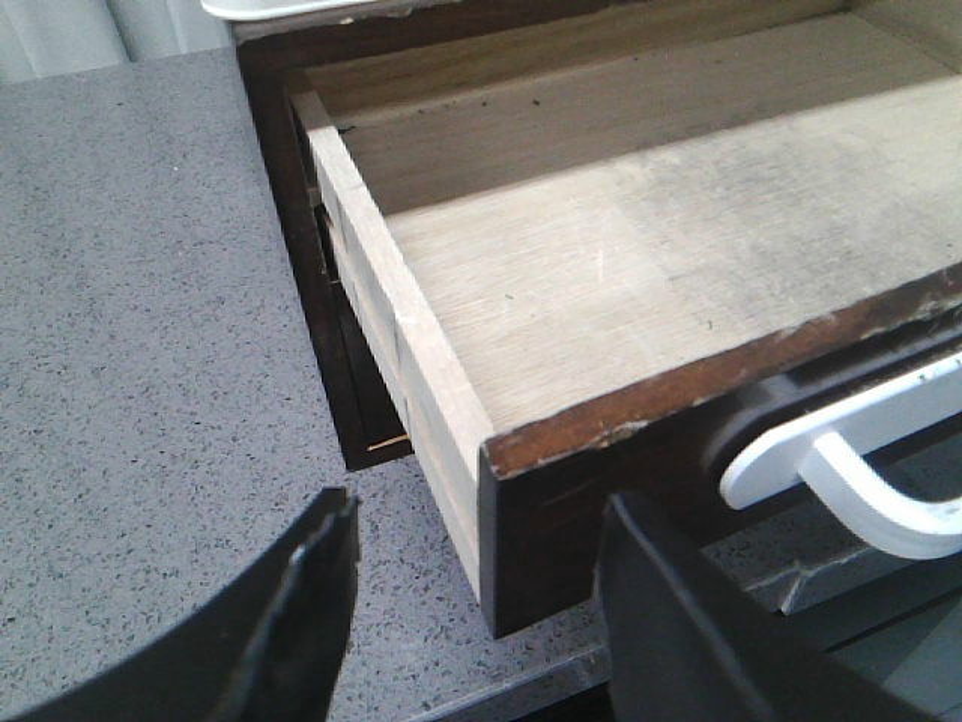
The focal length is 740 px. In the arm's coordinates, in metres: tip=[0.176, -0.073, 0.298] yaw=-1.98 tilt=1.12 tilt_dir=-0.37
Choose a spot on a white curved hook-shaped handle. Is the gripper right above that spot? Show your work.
White curved hook-shaped handle: pixel (907, 527)
Going straight down, the gripper lands: below the picture
Gap right in the picture ≈ 0.087 m
Gap up in the picture ≈ 0.021 m
Picture right, in the arm's axes = (cos(yaw), sin(yaw)) = (cos(-1.98), sin(-1.98)) = (-0.398, -0.917)
Picture up, in the arm's axes = (-sin(yaw), cos(yaw)) = (0.917, -0.398)
Move = gap right × picture right + gap up × picture up = 0.087 × (-0.398, -0.917) + 0.021 × (0.917, -0.398) = (-0.015, -0.088) m
Goal = tip + move = (0.176, -0.073) + (-0.015, -0.088) = (0.161, -0.161) m
Length of the move = √((-0.015)² + (-0.088)²) = 0.089 m
Lined up (within 0.02 m)? 0.089 ≥ 0.02, so no
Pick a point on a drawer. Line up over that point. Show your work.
Drawer: pixel (606, 218)
Going straight down, the gripper lands: below the picture
Gap right in the picture ≈ 0.046 m
Gap up in the picture ≈ 0.178 m
Picture right, in the arm's axes = (cos(yaw), sin(yaw)) = (cos(-1.98), sin(-1.98)) = (-0.398, -0.917)
Picture up, in the arm's axes = (-sin(yaw), cos(yaw)) = (0.917, -0.398)
Move = gap right × picture right + gap up × picture up = 0.046 × (-0.398, -0.917) + 0.178 × (0.917, -0.398) = (0.145, -0.113) m
Goal = tip + move = (0.176, -0.073) + (0.145, -0.113) = (0.321, -0.186) m
Length of the move = √(0.145² + (-0.113)²) = 0.184 m
Lined up to begin with (within 0.02 m)? 0.184 ≥ 0.02, so no
